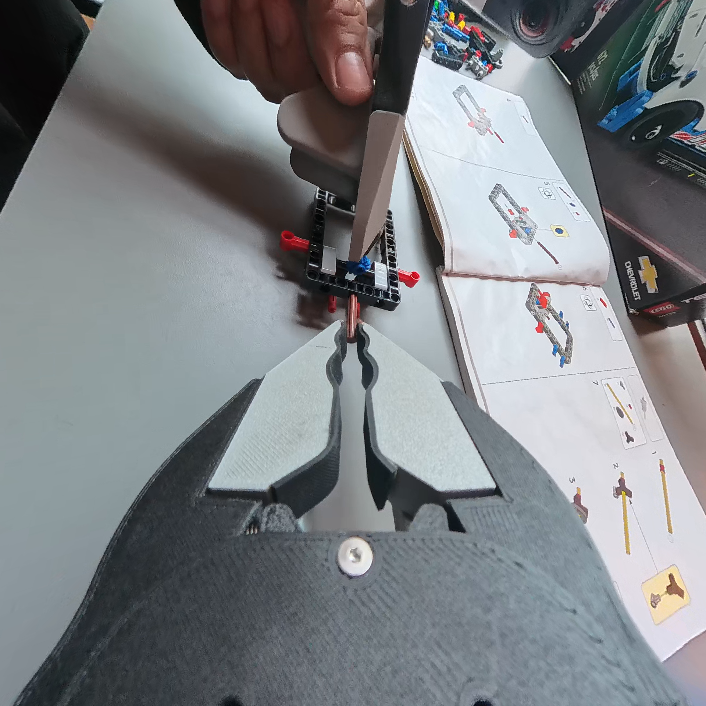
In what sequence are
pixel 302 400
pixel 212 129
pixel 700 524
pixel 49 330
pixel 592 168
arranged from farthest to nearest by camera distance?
pixel 592 168 → pixel 700 524 → pixel 212 129 → pixel 49 330 → pixel 302 400

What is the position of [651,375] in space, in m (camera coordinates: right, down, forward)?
(0.279, 0.021, 0.277)

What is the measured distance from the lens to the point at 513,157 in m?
0.309

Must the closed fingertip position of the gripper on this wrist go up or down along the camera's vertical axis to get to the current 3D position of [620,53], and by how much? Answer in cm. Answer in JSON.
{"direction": "up", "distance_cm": 35.9}

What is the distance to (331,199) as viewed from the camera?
19.9 cm

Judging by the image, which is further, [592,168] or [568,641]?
[592,168]

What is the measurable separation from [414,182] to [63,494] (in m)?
0.289

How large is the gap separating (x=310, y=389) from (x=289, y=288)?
0.335 feet

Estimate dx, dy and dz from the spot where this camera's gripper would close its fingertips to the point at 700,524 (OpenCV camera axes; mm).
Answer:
(270, 148, 78)

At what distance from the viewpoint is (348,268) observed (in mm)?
162

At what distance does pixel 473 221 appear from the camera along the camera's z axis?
24.3 centimetres

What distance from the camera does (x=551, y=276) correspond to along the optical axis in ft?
0.838

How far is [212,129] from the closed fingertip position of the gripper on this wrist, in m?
0.164

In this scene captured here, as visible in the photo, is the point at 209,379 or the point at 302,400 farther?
the point at 209,379

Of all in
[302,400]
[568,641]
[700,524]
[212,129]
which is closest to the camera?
[568,641]

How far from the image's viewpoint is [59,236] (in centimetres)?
14.3

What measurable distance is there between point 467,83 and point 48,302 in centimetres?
42.5

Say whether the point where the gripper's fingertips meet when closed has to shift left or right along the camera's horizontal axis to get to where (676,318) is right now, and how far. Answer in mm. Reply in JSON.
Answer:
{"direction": "right", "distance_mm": 324}

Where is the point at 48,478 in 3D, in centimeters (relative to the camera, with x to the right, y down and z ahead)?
(-11.9, 4.9, 11.6)

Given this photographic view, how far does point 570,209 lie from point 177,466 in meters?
0.382

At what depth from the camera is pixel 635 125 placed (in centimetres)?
33.3

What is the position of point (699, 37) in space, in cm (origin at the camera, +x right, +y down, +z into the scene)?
(34.5, -31.4, 29.4)

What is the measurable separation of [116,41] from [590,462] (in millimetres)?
423

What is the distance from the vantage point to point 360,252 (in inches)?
6.00

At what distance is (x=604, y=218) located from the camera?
13.56 inches

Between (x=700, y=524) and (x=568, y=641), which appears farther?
(x=700, y=524)

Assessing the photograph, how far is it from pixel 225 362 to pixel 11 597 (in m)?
0.108
